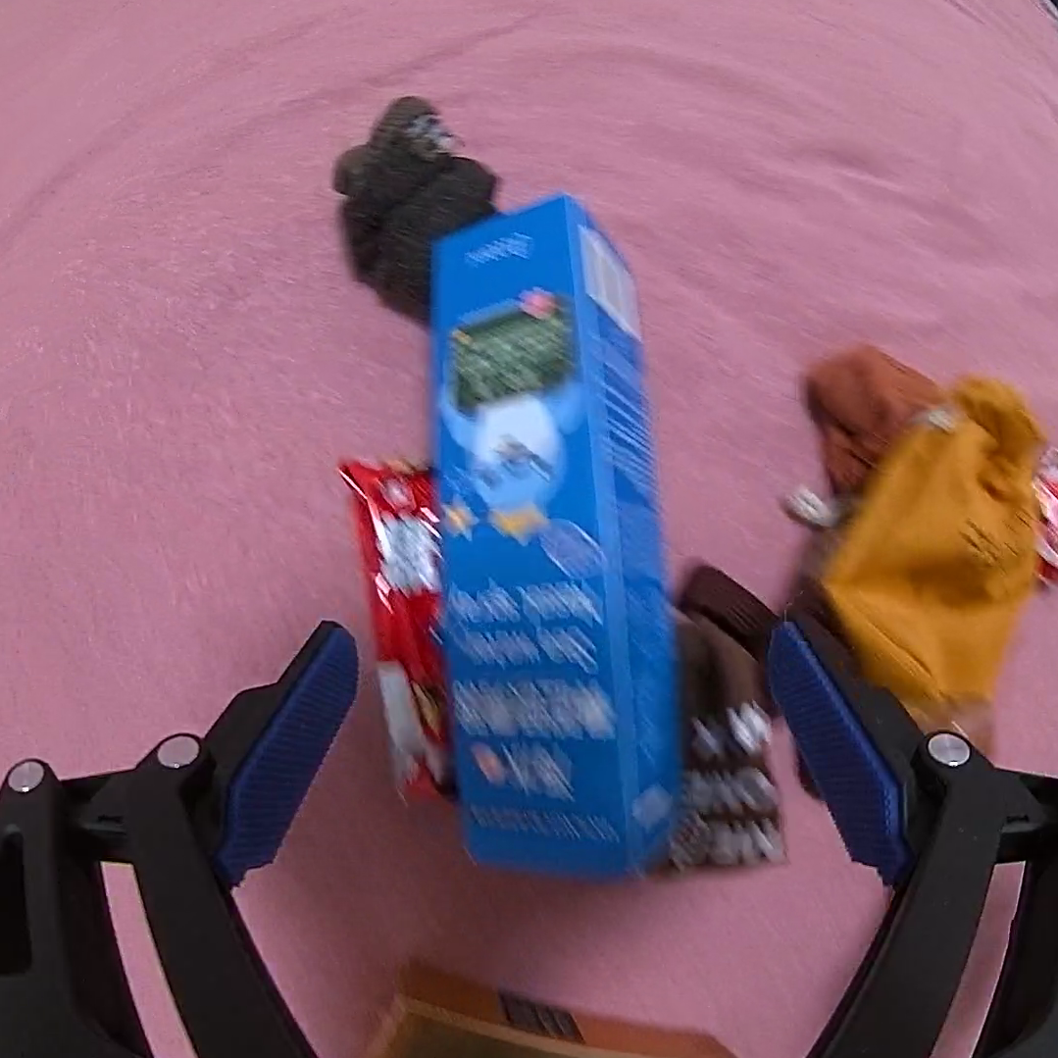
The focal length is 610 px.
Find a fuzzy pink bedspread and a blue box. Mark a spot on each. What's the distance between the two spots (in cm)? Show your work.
Fuzzy pink bedspread: pixel (83, 360), depth ≈ 15.8 cm
Blue box: pixel (558, 643), depth ≈ 12.3 cm
Gap across the image ≈ 18.2 cm
Depth gap = 15.8 − 12.3 = 3.5 cm
Straight-line distance = √(gap across the image² + depth gap²) = √(18.2² + 3.5²) = 18.5 cm
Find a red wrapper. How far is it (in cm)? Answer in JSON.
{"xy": [394, 497], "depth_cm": 15.6}
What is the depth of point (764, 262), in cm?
22.1
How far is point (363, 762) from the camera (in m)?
0.152
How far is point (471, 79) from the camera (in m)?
0.217
